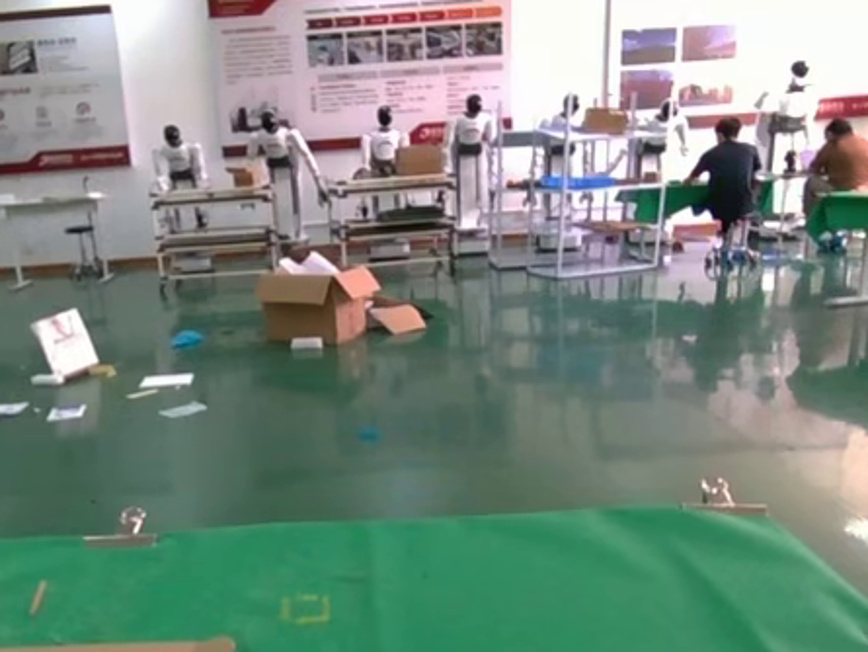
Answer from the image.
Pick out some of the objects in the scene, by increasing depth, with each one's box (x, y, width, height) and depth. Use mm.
white poster board: [31, 308, 68, 71], 3872 mm
white humanoid robot: [755, 61, 62, 113], 6401 mm
white metal cart: [150, 185, 127, 108], 6592 mm
white humanoid robot: [248, 109, 80, 131], 6601 mm
white metal cart: [328, 174, 126, 95], 6602 mm
white humanoid robot: [445, 94, 50, 138], 6641 mm
white humanoid robot: [152, 125, 57, 107], 6646 mm
white humanoid robot: [361, 105, 49, 110], 6674 mm

